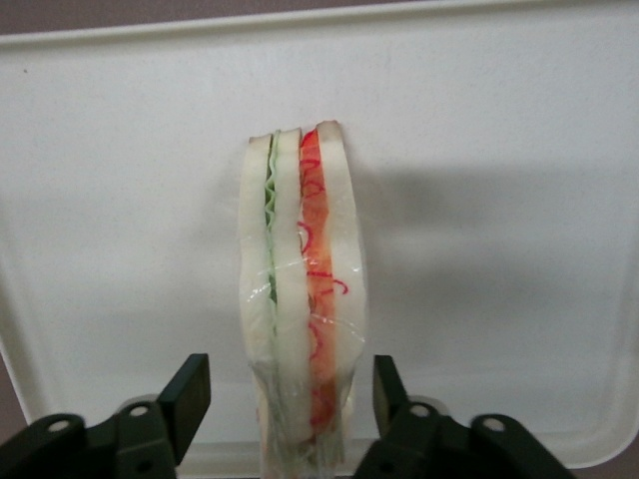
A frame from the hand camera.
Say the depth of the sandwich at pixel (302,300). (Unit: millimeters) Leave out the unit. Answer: 147
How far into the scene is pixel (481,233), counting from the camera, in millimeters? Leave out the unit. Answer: 205
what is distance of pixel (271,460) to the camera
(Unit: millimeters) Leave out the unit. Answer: 146
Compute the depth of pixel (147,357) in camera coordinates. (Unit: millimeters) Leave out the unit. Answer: 238
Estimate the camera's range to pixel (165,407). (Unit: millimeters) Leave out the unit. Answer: 117
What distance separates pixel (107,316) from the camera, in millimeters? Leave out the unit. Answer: 230
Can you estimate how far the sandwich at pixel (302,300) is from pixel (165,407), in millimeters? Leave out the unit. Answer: 58
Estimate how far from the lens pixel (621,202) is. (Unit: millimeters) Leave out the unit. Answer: 198
